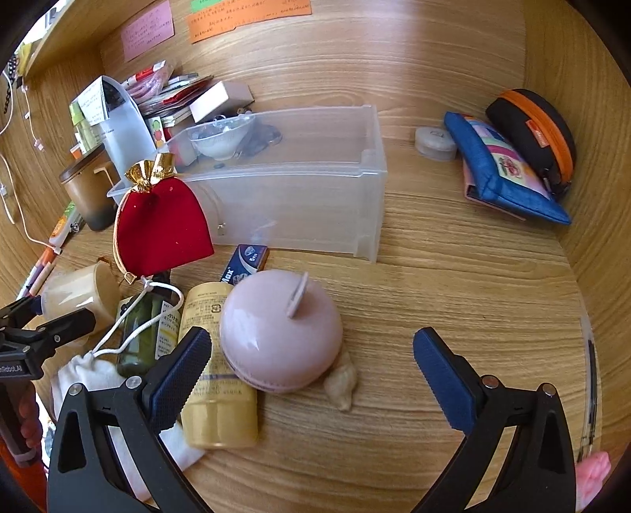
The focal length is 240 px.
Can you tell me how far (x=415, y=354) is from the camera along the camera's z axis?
10.4 centimetres

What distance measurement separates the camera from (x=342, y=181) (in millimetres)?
133

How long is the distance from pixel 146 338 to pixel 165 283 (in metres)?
0.052

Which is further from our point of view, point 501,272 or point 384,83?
point 384,83

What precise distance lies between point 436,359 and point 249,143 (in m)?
0.308

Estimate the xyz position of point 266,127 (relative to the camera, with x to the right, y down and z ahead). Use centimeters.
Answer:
(-5.6, -16.5, 26.2)

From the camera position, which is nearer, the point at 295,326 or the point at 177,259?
the point at 295,326

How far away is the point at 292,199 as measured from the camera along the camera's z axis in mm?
153

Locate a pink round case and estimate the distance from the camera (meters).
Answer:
(276, 332), 0.099 meters

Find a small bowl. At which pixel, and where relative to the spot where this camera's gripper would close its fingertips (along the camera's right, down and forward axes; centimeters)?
(221,138), offset (-12.3, -20.5, 15.5)

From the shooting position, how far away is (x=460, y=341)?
0.131 meters

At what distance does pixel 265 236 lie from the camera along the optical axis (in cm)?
18.9

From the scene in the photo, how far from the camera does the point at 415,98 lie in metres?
0.273

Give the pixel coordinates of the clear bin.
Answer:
[316,205]

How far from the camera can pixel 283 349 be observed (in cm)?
9.7

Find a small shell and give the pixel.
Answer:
[341,383]

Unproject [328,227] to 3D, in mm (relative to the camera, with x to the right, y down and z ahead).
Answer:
(12, -24, 168)

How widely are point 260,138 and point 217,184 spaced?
6.37 inches

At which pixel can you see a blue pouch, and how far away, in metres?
(501,170), 0.160 metres

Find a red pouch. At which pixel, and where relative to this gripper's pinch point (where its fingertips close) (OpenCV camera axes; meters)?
(160, 225), offset (-0.113, -0.064, 0.025)

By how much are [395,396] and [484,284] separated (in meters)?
0.112

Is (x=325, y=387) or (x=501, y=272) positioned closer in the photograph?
(x=325, y=387)

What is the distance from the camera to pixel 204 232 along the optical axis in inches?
6.83
